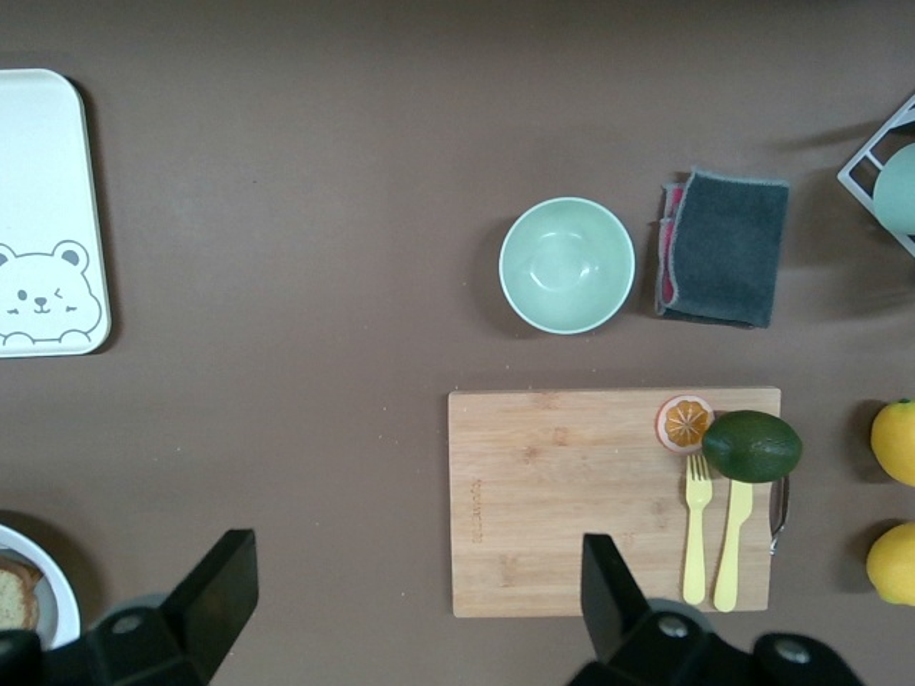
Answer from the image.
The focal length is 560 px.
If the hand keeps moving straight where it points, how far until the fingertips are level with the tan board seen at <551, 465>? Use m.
Approximately 0.375 metres.
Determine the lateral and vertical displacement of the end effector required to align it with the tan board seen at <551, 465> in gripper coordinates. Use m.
0.104 metres to the right / 0.103 metres down.
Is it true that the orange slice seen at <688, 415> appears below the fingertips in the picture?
No.
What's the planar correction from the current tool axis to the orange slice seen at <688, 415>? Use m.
0.236 metres to the right / 0.052 metres down.
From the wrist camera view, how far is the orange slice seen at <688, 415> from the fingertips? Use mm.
Approximately 440 millimetres.
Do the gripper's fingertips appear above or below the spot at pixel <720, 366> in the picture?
Below.
